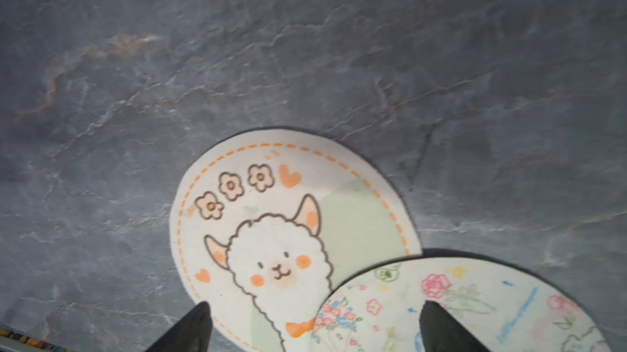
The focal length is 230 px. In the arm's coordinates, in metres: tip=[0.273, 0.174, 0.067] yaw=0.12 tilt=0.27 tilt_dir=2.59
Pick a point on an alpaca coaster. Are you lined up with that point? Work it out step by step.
Alpaca coaster: at (287, 214)
Spot straight below the gripper: (333, 244)
Offset right in the picture ≈ -0.030 m
Offset up in the picture ≈ 0.017 m
Picture right, in the arm's axes = (cos(yaw), sin(yaw)) = (cos(0.12), sin(0.12)) = (0.993, 0.120)
Picture up, in the arm's axes = (-sin(yaw), cos(yaw)) = (-0.120, 0.993)
Move = offset right × picture right + offset up × picture up = -0.030 × (0.993, 0.120) + 0.017 × (-0.120, 0.993) = (-0.032, 0.013) m
Goal = tip + move = (0.273, 0.174) + (-0.032, 0.013) = (0.241, 0.187) m
Distance to move = √((-0.032)² + 0.013²) = 0.035 m
Lined up (within 0.02 m)? 0.035 ≥ 0.02, so no
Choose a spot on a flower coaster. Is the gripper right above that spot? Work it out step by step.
Flower coaster: at (539, 333)
Spot straight below the gripper: (333, 244)
Offset right in the picture ≈ 0.124 m
Offset up in the picture ≈ -0.040 m
Picture right, in the arm's axes = (cos(yaw), sin(yaw)) = (cos(0.12), sin(0.12)) = (0.993, 0.120)
Picture up, in the arm's axes = (-sin(yaw), cos(yaw)) = (-0.120, 0.993)
Move = offset right × picture right + offset up × picture up = 0.124 × (0.993, 0.120) + (-0.040) × (-0.120, 0.993) = (0.128, -0.025) m
Goal = tip + move = (0.273, 0.174) + (0.128, -0.025) = (0.401, 0.149) m
Distance to move = √(0.128² + (-0.025)²) = 0.130 m
Lined up (within 0.02 m)? 0.130 ≥ 0.02, so no
